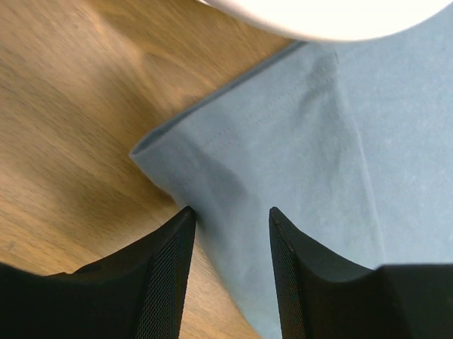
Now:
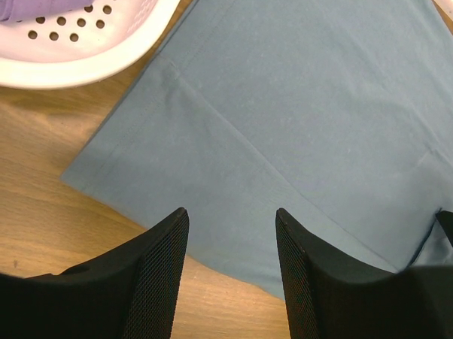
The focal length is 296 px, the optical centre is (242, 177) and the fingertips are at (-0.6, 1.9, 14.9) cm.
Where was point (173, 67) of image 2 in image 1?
[336, 59]
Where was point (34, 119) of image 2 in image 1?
[125, 52]
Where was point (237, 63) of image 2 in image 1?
[394, 86]
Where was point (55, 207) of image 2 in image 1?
[99, 186]
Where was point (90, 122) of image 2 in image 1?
[195, 86]
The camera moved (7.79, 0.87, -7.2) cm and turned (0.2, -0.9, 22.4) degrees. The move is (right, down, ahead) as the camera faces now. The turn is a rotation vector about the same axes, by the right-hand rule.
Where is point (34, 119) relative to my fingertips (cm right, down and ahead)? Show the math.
Match in image 1: (125, 52)
Lens distortion: small
With the camera's turn undone = (125, 52) rotated by (-0.2, 0.9, -22.4) degrees = (92, 107)
Parallax in x = 92 − 34 = 58 px
Pixels from centre = 92 − 242 = -150 px
Depth = (focal length × move right − pixels from centre × move ahead) ÷ parallax = (296 × 7.79 − (-150) × (-7.2)) ÷ 58 = (2305.84 − 1080) ÷ 58 = 1225.84 ÷ 58 = 21.1 cm
Right of the camera ≈ -15.0 cm
Down from the camera ≈ -4.2 cm
Offset = (right, down, depth) − fingertips = (-15.0, -4.2, 21.1) − (-0.6, 1.9, 14.9) = (-14.4, -6.1, 6.2) cm
Is that point where the fingertips would close? no
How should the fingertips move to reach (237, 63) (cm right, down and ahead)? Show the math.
Match in image 1: (394, 86)
Lens distortion: small
With the camera's turn undone = (394, 86) rotated by (-0.2, 0.9, -22.4) degrees = (353, 34)
Parallax in x = 353 − 237 = 116 px
Pixels from centre = 353 − 242 = 111 px
Depth = (focal length × move right − pixels from centre × move ahead) ÷ parallax = (296 × 7.79 − 111 × (-7.2)) ÷ 116 = (2305.84 − (-799.2)) ÷ 116 = 3105.04 ÷ 116 = 26.8 cm
Right of the camera = (x − centre x) × depth ÷ focal length = (237 − 242) × 26.8 ÷ 296 = -0.5 cm
Down from the camera = (y − centre y) × depth ÷ focal length = (63 − 177) × 26.8 ÷ 296 = -10.3 cm
Offset = (right, down, depth) − fingertips = (-0.5, -10.3, 26.8) − (-0.6, 1.9, 14.9) = (0.1, -12.2, 11.9) cm
Is that point where the fingertips would close? no
